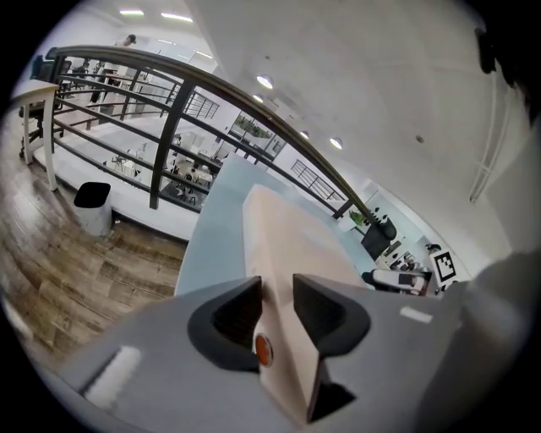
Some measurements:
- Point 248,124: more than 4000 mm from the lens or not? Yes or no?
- Yes.
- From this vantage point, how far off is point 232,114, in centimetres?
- 498.8 cm.
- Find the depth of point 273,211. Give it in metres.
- 0.205 m.
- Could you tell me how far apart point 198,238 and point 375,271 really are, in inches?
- 11.2 in.
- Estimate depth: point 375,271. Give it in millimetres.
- 172 mm.
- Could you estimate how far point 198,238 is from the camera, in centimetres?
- 15.0 cm.
